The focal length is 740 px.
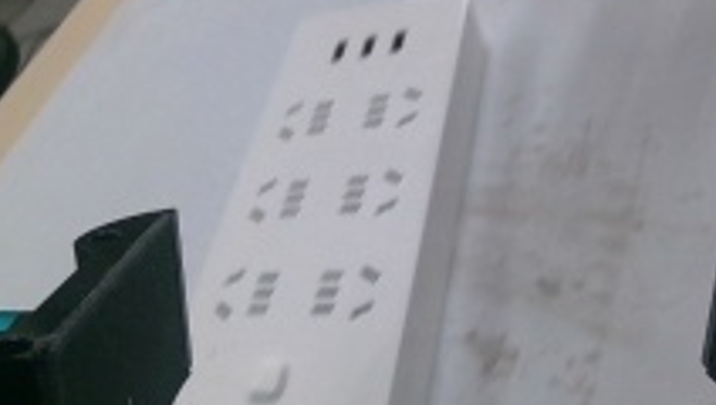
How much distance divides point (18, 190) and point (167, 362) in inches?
14.07

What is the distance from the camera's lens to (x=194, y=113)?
0.397m

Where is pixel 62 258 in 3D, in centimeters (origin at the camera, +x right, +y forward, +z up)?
(-14.4, 36.2, -2.8)

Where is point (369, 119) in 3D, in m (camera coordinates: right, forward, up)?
(0.005, 0.294, 0.032)

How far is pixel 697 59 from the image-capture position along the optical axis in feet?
0.947

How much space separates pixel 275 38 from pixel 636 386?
0.276m

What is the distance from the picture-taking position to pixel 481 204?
0.931 feet

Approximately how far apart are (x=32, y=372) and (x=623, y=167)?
0.785ft

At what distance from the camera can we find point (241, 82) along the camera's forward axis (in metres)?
0.398

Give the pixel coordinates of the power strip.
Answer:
[332,248]

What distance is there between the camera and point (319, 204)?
27.5cm

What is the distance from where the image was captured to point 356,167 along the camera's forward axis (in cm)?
28.0

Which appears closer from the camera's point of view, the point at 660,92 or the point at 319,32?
the point at 660,92

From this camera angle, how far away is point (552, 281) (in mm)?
250

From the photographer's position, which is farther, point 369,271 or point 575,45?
point 575,45

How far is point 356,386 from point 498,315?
6.0 centimetres

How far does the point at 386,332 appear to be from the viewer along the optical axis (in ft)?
0.748

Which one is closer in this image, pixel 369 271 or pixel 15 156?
pixel 369 271
